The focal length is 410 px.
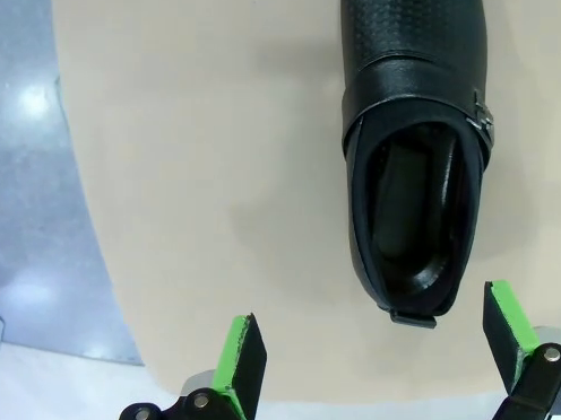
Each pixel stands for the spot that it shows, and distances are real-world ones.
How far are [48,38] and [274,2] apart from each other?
1327 mm

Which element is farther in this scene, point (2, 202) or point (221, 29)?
point (2, 202)

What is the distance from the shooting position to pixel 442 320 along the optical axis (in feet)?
1.03

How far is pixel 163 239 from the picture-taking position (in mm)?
327

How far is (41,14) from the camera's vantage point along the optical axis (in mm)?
1155

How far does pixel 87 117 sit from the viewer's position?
0.975ft

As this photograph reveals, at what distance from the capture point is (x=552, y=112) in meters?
0.24

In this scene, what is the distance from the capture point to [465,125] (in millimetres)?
171

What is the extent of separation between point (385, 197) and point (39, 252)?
176.2 centimetres

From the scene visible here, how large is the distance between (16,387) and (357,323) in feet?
8.66

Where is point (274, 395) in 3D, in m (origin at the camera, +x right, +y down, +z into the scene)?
(-0.008, 0.183, 0.377)

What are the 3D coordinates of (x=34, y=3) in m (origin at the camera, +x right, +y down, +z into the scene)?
(-0.886, -0.722, 1.143)

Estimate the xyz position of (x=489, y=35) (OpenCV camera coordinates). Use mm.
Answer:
(137, -116, 230)

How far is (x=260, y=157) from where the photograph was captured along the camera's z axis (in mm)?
287

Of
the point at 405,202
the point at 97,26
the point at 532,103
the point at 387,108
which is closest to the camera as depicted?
the point at 387,108

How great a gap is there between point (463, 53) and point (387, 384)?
11.56 inches

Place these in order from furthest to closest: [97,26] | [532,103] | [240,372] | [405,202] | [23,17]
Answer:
[23,17] > [97,26] > [532,103] > [405,202] > [240,372]

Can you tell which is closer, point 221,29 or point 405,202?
point 405,202

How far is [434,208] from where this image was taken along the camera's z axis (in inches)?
8.20

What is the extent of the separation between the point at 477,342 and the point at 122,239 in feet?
1.05

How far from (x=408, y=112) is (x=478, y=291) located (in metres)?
0.20

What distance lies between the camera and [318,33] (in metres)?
0.25
